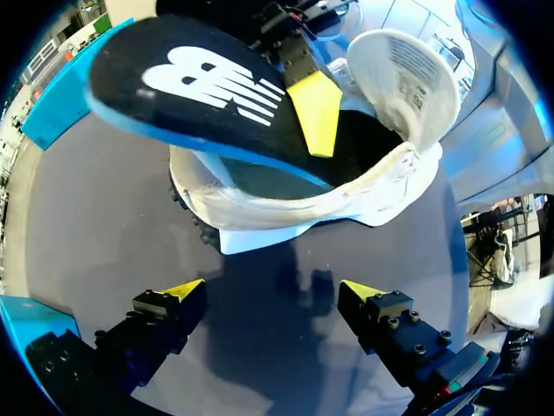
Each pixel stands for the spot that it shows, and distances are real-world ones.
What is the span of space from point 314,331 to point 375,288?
78mm

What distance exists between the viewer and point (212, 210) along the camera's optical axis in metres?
0.093

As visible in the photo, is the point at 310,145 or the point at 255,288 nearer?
the point at 310,145

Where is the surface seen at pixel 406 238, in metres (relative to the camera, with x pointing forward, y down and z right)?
(0.183, 0.036, 0.157)

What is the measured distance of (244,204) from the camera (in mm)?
88

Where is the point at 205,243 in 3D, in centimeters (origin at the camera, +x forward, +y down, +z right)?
(16.2, 3.3, -6.7)

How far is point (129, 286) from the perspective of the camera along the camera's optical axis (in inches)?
5.45

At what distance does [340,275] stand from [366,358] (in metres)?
0.112

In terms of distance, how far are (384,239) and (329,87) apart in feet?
0.560

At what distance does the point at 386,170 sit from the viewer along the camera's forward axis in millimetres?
82

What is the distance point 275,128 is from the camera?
6.7 centimetres

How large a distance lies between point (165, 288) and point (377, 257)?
0.719ft

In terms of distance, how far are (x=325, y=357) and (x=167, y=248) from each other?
19.4cm

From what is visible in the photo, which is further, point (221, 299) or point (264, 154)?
point (221, 299)

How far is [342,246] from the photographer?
0.570 ft

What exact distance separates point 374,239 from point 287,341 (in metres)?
0.136

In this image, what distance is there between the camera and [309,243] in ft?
0.564

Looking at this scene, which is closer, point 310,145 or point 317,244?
point 310,145

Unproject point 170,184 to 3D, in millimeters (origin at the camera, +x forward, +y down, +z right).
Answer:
(176, -26, -115)

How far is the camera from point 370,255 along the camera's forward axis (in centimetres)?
17.4

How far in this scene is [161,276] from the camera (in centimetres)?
14.8

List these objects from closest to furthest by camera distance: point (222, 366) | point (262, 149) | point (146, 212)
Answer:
point (262, 149) < point (222, 366) < point (146, 212)

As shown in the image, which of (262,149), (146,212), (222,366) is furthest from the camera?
(146,212)
